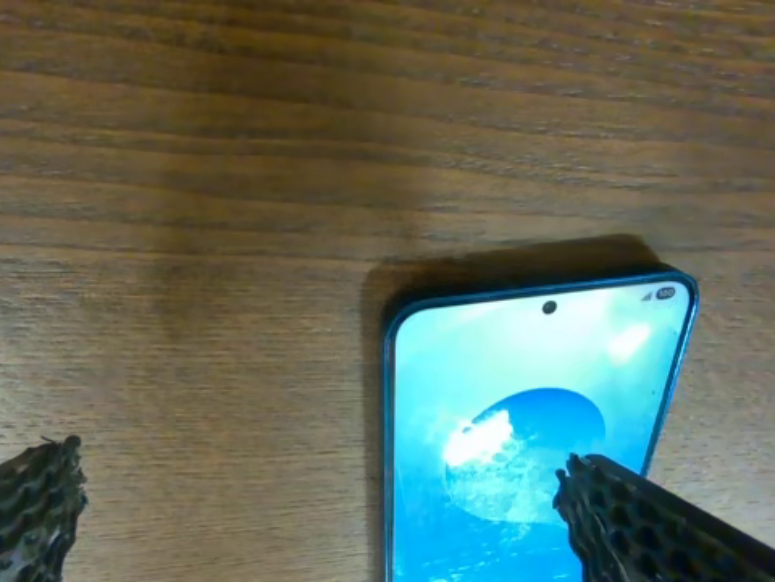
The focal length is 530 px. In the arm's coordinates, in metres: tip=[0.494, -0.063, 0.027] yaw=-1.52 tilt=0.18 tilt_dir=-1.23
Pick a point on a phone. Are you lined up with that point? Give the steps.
Phone: pixel (533, 371)
Spot straight below the gripper: (304, 377)
Gap right in the picture ~ 0.054 m
Gap up in the picture ~ 0.002 m
Picture right, in the arm's axes = (cos(yaw), sin(yaw)) = (cos(-1.52), sin(-1.52)) = (0.051, -0.999)
Picture up, in the arm's axes = (-sin(yaw), cos(yaw)) = (0.999, 0.051)
Move = gap right * picture right + gap up * picture up = 0.054 * (0.051, -0.999) + 0.002 * (0.999, 0.051) = (0.005, -0.054) m
Target = tip + move = (0.494, -0.063) + (0.005, -0.054) = (0.499, -0.117) m
Distance to move = sqrt(0.005**2 + (-0.054)**2) = 0.054 m
Lined up (within 0.02 m)? 0.054 >= 0.02, so no
